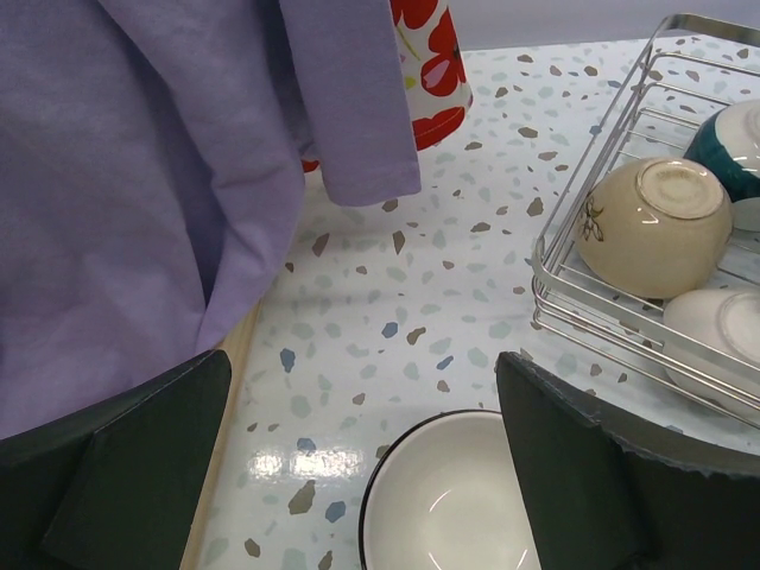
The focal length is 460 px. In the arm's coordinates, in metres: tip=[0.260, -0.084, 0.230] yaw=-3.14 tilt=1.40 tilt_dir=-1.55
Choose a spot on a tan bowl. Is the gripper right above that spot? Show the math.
Tan bowl: pixel (653, 230)
Going straight down, the gripper lands at: (388, 448)
Error right in the image: about 0.188 m
Error up in the image: about 0.150 m
Image right, in the arm's axes = (cos(yaw), sin(yaw)) = (cos(-3.14), sin(-3.14)) = (-1.000, -0.002)
Image up, in the arm's axes = (-sin(yaw), cos(yaw)) = (0.002, -1.000)
Move = error right * image right + error up * image up = 0.188 * (-1.000, -0.002) + 0.150 * (0.002, -1.000) = (-0.188, -0.150) m
Target = tip + move = (0.260, -0.084) + (-0.188, -0.150) = (0.072, -0.234) m
Distance to move = sqrt((-0.188)^2 + (-0.150)^2) = 0.241 m
Lined up (within 0.02 m)? 0.241 >= 0.02, so no
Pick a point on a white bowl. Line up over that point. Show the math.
White bowl: pixel (442, 507)
Going straight down, the gripper lands at: (388, 448)
Error right in the image: about 0.028 m
Error up in the image: about -0.025 m
Image right, in the arm's axes = (cos(yaw), sin(yaw)) = (cos(-3.14), sin(-3.14)) = (-1.000, -0.002)
Image up, in the arm's axes = (-sin(yaw), cos(yaw)) = (0.002, -1.000)
Move = error right * image right + error up * image up = 0.028 * (-1.000, -0.002) + (-0.025) * (0.002, -1.000) = (-0.028, 0.025) m
Target = tip + move = (0.260, -0.084) + (-0.028, 0.025) = (0.232, -0.059) m
Distance to move = sqrt((-0.028)^2 + 0.025^2) = 0.038 m
Already lined up (within 0.02 m)? 0.038 >= 0.02, so no
